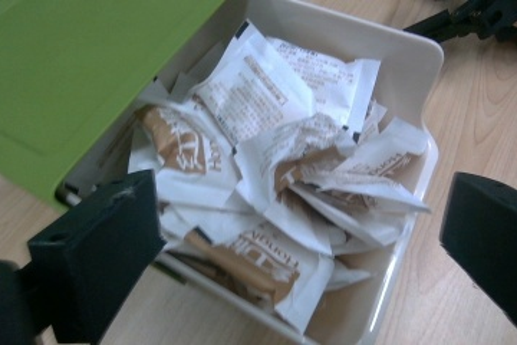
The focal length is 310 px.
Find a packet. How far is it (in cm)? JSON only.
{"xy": [254, 95], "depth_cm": 15.7}
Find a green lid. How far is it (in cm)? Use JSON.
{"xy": [66, 55], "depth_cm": 13.2}
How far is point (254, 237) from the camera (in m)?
0.13
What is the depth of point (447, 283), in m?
0.20
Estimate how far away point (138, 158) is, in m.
0.14
